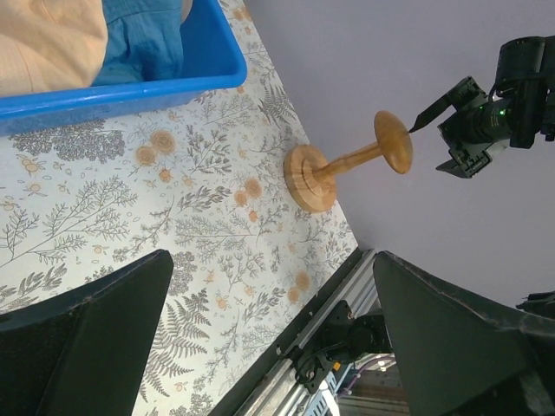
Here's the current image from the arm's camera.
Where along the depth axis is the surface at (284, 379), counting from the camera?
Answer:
55.6 cm
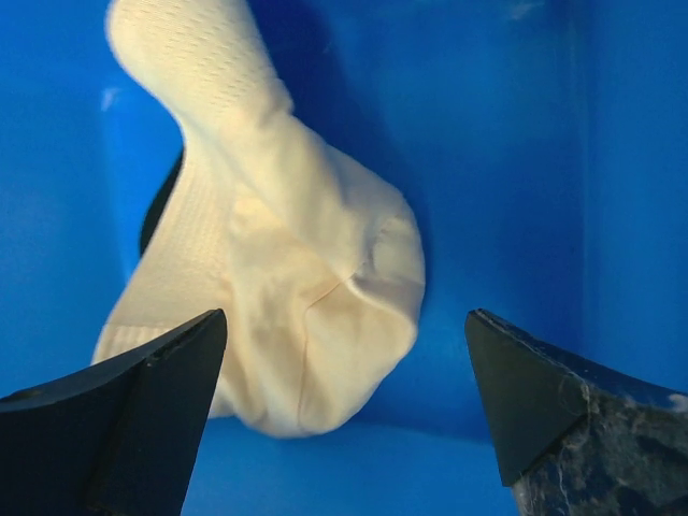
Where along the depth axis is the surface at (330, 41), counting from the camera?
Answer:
23.5 cm
